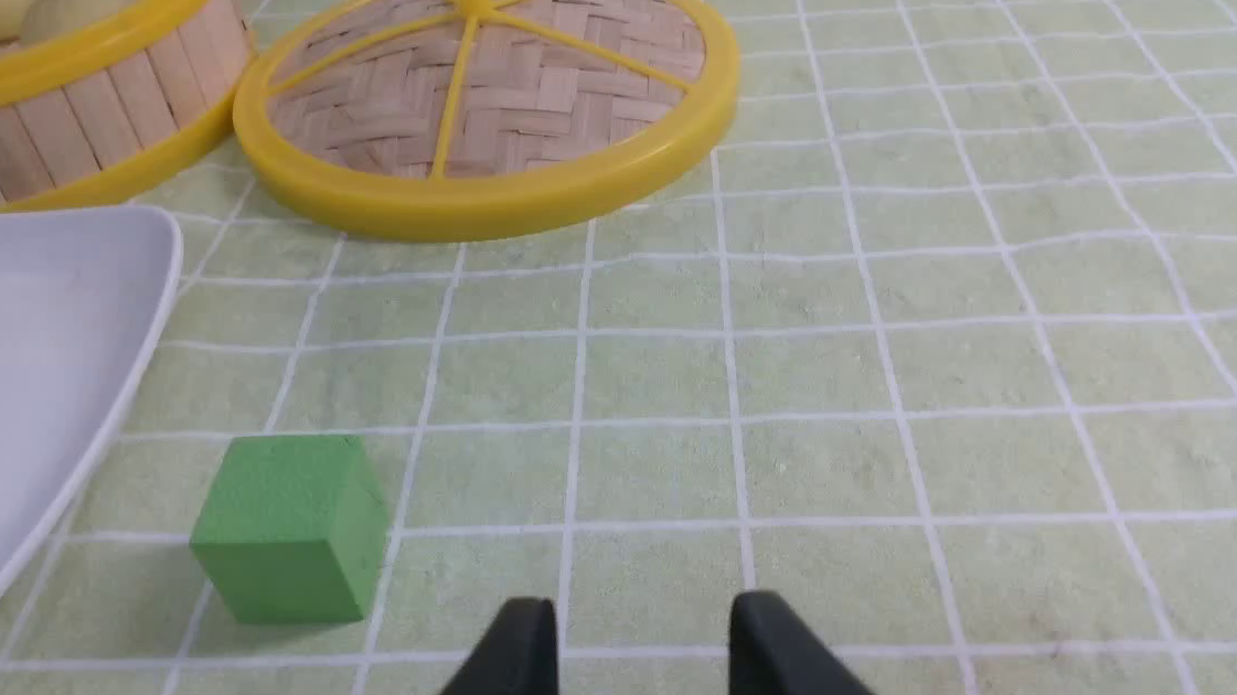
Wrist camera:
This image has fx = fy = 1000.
| the green cube width across | 5.2 centimeters. |
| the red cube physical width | No red cube in view. |
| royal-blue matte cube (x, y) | No royal-blue matte cube visible. |
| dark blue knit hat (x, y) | Not in view. |
